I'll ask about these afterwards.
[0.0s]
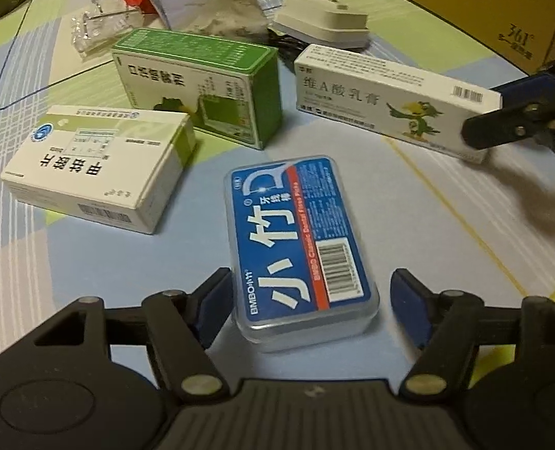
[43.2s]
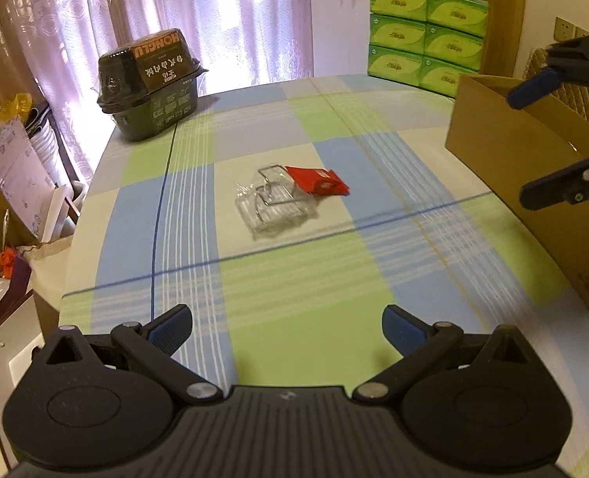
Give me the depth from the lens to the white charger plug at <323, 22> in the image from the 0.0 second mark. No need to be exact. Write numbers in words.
twenty-five centimetres
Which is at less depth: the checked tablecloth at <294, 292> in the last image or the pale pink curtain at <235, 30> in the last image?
the checked tablecloth
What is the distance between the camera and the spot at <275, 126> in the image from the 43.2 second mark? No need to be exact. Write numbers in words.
forty-five centimetres
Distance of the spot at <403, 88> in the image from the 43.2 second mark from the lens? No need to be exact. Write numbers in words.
fifty-six centimetres
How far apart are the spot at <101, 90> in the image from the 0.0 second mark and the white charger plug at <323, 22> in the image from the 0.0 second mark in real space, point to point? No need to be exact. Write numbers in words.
nineteen centimetres
